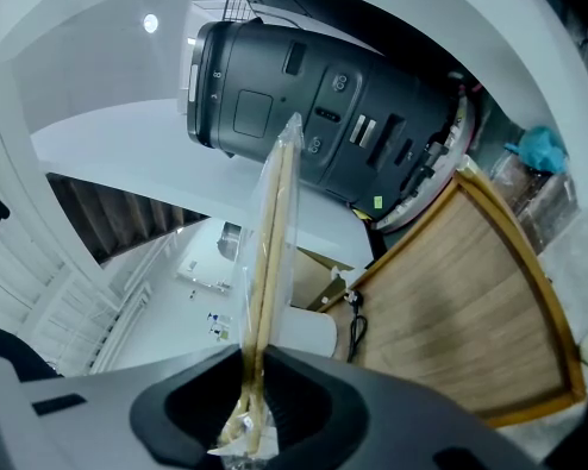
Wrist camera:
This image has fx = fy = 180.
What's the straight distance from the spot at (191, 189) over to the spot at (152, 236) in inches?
~76.2 inches
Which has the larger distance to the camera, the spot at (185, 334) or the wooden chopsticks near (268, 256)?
the spot at (185, 334)
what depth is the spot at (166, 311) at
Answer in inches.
~96.9 inches
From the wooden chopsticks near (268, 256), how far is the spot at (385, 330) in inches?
~11.8 inches
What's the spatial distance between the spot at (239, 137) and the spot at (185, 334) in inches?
~120.7 inches
